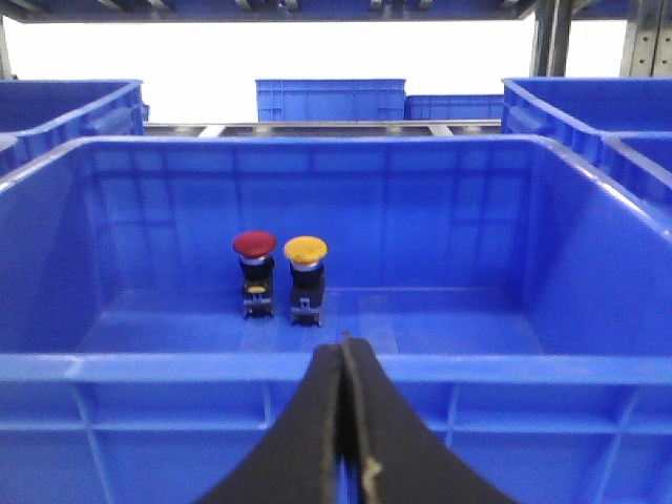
Which of the dark red domed push button @ (253, 245) and the big blue plastic crate @ (252, 369) is the camera farther from?
Answer: the dark red domed push button
Determine whether the dark red domed push button @ (253, 245) is narrower than 2.4 inches. Reply YES or NO.
Answer: YES
how far is it the dark red domed push button @ (253, 245) to the big blue plastic crate @ (252, 369)
Answer: Around 10.5 inches, point to point.
